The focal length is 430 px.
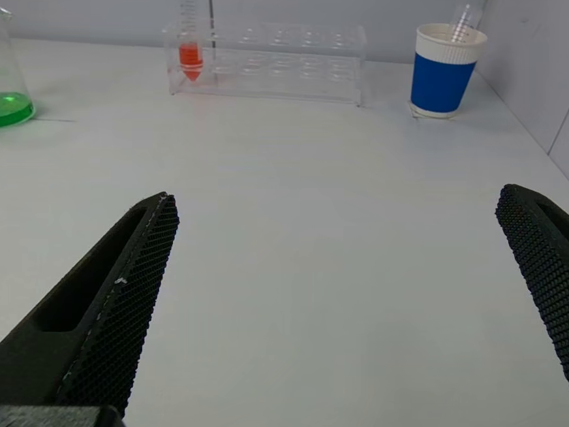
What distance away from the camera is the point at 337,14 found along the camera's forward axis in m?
0.640

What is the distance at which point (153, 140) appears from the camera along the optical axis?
0.439 m

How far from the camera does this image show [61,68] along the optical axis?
58.8cm

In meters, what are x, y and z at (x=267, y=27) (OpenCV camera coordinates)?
(-0.025, -0.285, 0.658)

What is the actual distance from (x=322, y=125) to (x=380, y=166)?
0.098 metres

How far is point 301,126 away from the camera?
47.2 cm

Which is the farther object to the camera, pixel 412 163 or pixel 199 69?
pixel 199 69

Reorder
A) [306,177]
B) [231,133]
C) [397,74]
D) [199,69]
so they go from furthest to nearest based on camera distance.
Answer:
[397,74] → [199,69] → [231,133] → [306,177]

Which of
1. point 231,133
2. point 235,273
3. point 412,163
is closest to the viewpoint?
point 235,273

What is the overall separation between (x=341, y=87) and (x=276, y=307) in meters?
0.350

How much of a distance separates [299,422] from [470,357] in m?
0.109

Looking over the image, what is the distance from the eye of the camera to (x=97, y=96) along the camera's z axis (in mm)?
522

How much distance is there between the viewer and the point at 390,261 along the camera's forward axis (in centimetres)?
30.8

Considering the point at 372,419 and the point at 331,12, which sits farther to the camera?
the point at 331,12

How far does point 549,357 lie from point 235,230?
226 mm

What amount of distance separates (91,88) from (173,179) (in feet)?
0.800

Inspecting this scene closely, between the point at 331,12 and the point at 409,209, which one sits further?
the point at 331,12

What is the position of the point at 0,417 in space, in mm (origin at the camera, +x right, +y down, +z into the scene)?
(-42, 30, 64)

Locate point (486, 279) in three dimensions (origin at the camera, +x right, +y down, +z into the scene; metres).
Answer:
(0.144, 0.047, 0.295)

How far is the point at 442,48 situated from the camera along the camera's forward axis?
44.6 centimetres

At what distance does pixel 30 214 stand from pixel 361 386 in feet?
0.923

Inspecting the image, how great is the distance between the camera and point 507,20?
1.811ft

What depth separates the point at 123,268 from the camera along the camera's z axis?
0.098m
